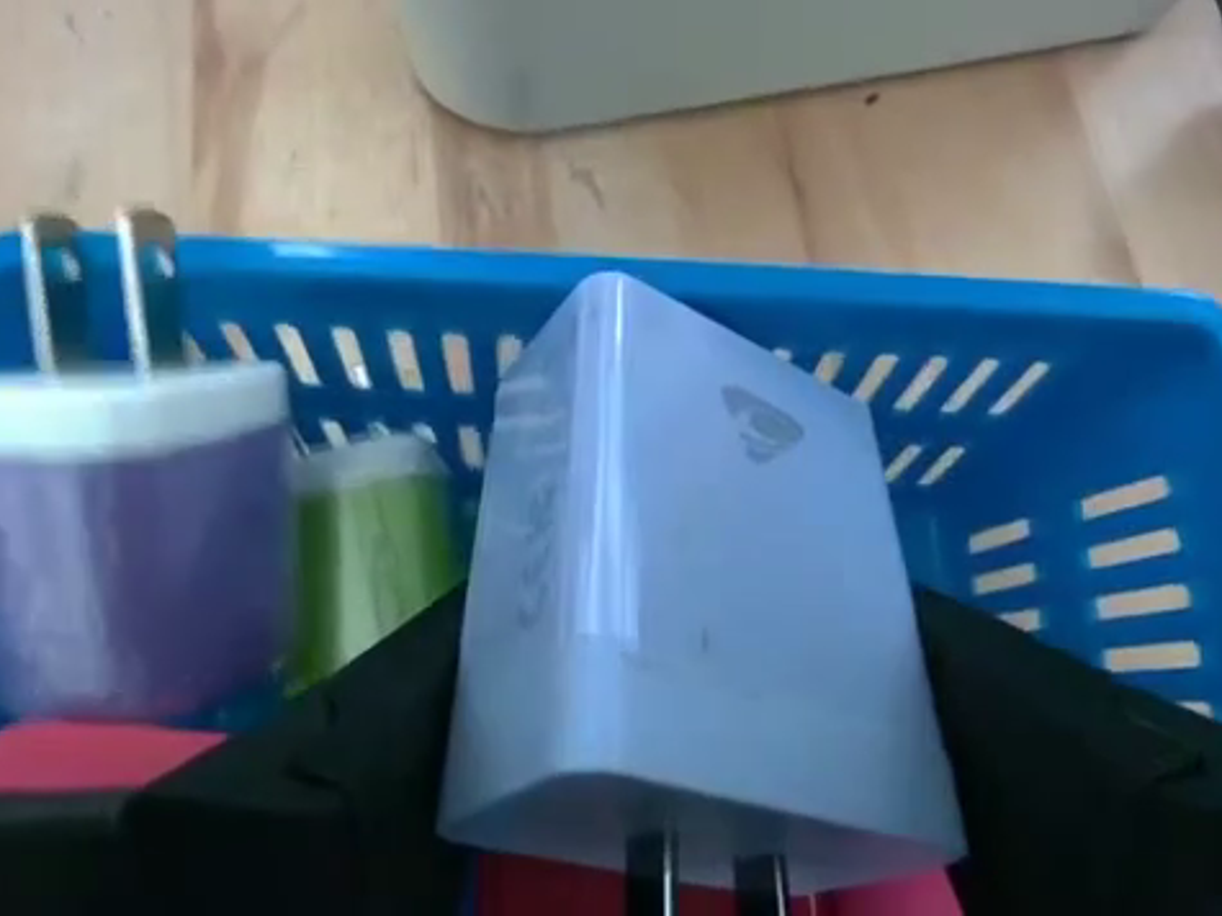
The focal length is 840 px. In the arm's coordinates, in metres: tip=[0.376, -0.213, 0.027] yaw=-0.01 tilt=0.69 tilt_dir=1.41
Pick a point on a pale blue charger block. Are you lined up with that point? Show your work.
Pale blue charger block: at (672, 595)
Going straight down, the gripper lands at: (680, 607)
Error right in the picture: about -0.009 m
Error up in the picture: about -0.004 m
Picture right, in the arm's axes = (cos(yaw), sin(yaw)) = (cos(-0.01), sin(-0.01)) = (1.000, -0.010)
Picture up, in the arm's axes = (-sin(yaw), cos(yaw)) = (0.010, 1.000)
Move = error right * picture right + error up * picture up = -0.009 * (1.000, -0.010) + (-0.004) * (0.010, 1.000) = (-0.009, -0.004) m
Target = tip + move = (0.376, -0.213) + (-0.009, -0.004) = (0.367, -0.217) m
Distance to move = sqrt((-0.009)^2 + (-0.004)^2) = 0.010 m
Lined up (within 0.02 m)? 0.010 < 0.02, so yes
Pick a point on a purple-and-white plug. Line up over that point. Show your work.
Purple-and-white plug: at (99, 528)
Going straight down, the gripper lands at: (680, 607)
Error right in the picture: about -0.064 m
Error up in the picture: about 0.003 m
Picture right, in the arm's axes = (cos(yaw), sin(yaw)) = (cos(-0.01), sin(-0.01)) = (1.000, -0.010)
Picture up, in the arm's axes = (-sin(yaw), cos(yaw)) = (0.010, 1.000)
Move = error right * picture right + error up * picture up = -0.064 * (1.000, -0.010) + 0.003 * (0.010, 1.000) = (-0.064, 0.004) m
Target = tip + move = (0.376, -0.213) + (-0.064, 0.004) = (0.312, -0.209) m
Distance to move = sqrt((-0.064)^2 + 0.004^2) = 0.064 m
Lined up already (within 0.02 m)? 0.064 >= 0.02, so no
